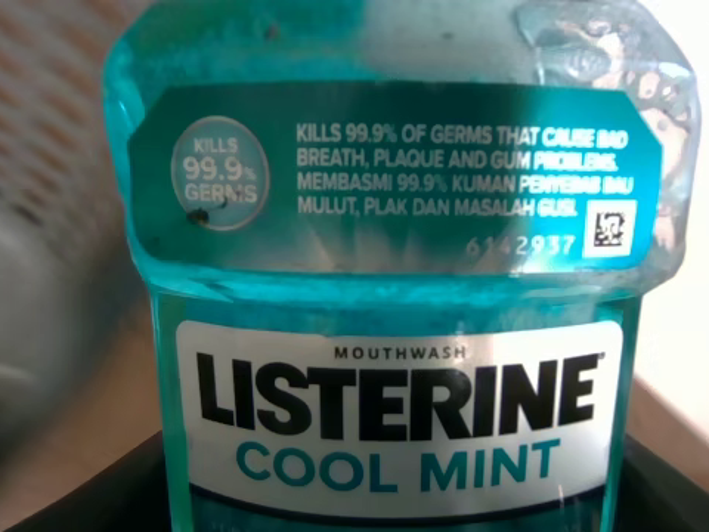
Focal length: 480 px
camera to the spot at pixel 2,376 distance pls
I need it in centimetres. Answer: 31.2
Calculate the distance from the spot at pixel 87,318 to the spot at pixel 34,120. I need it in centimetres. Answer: 16.0
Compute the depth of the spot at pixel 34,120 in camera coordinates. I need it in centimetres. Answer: 24.5
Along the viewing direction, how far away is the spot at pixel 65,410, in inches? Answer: 13.3
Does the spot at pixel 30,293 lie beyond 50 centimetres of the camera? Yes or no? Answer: No.
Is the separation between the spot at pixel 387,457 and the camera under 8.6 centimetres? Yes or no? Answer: Yes.
